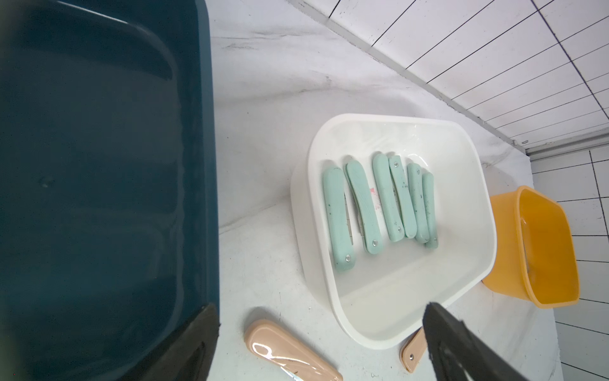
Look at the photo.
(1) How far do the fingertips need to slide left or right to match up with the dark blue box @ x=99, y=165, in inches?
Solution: Left: 5.3 inches
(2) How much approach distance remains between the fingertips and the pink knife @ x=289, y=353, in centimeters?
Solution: 3.2 centimeters
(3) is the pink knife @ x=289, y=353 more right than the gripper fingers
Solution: Nope
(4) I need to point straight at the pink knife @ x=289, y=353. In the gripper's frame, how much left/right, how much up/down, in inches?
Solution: Left: 0.8 inches and down: 3.6 inches
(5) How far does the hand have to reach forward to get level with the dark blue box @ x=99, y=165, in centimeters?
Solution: 6.4 centimeters
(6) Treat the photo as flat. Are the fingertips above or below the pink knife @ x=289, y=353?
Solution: Above
